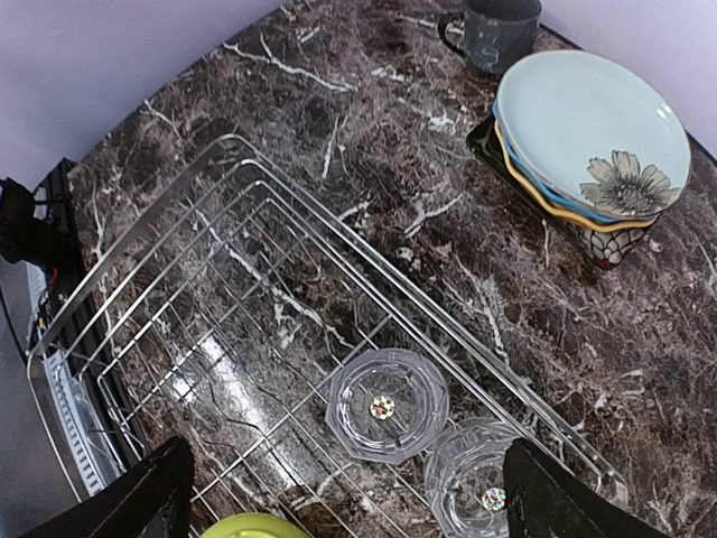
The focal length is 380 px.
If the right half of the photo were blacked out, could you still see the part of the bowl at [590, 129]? no
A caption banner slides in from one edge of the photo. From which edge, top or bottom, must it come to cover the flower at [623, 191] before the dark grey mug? bottom
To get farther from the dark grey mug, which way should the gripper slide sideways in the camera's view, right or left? left
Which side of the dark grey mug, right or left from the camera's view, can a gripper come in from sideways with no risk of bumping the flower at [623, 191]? left
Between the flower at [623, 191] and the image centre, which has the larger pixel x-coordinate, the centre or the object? the object
